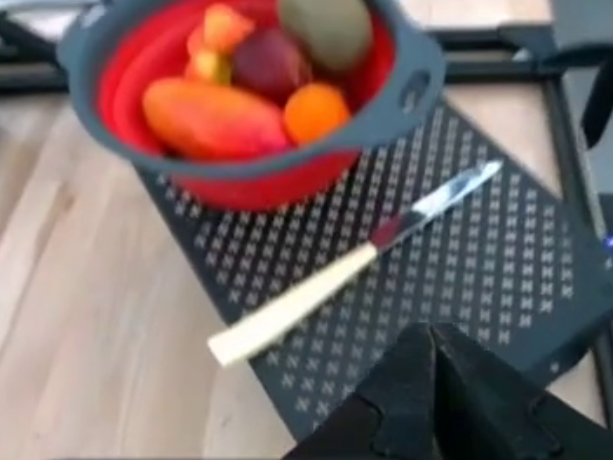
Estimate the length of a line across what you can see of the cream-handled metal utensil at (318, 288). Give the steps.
Physical size ≈ 21.7 cm
Endpoints: (216, 357), (500, 168)
Apparent size = √((500 − 216)² + (357 − 168)²) = 341 px
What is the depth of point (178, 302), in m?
0.49
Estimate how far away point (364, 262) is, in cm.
33.9
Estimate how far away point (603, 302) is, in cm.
32.2
